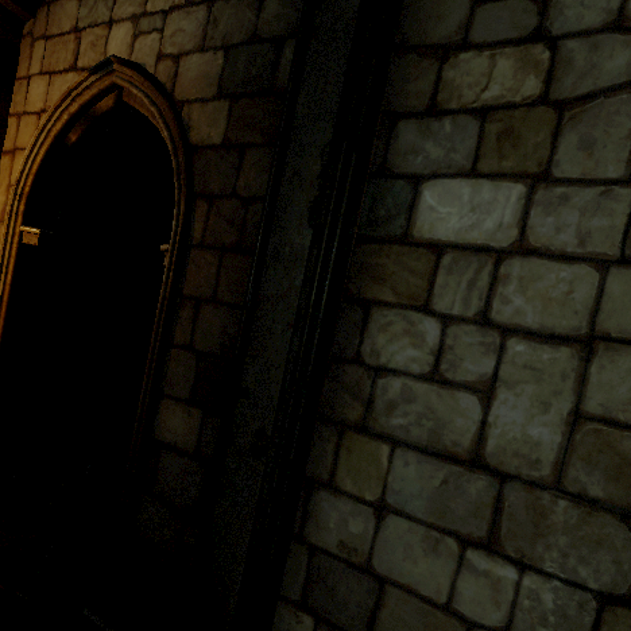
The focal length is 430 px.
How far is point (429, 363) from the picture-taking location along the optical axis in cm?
231

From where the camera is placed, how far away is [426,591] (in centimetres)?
214

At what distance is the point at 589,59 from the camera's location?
2.17 m

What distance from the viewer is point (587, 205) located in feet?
6.84

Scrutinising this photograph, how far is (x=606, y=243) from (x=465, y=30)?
1.37 metres

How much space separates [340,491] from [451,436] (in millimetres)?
714

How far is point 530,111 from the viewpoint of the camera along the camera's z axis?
7.38 feet

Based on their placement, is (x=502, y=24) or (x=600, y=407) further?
(x=502, y=24)

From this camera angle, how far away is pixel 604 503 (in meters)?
1.88

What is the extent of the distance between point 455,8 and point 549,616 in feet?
10.3

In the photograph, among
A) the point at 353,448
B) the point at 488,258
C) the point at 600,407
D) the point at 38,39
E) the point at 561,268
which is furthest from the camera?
the point at 38,39

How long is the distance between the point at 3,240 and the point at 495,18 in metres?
4.32

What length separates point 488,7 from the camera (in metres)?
2.42

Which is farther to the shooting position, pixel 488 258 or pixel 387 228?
pixel 387 228

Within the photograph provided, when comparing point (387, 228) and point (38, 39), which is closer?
point (387, 228)

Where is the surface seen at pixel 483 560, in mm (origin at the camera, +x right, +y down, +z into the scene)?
(832, 1218, 2051)

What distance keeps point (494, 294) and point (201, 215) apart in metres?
2.01

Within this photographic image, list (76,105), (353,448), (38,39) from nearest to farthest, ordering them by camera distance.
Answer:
(353,448) < (76,105) < (38,39)

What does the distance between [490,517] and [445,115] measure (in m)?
2.12

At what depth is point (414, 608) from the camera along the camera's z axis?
7.06 ft

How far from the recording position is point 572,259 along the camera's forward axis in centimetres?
208

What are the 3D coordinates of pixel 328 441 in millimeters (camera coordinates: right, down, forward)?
(76, 753, 2493)

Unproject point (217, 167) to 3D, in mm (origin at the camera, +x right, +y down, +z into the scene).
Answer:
(-678, -1008, 3083)
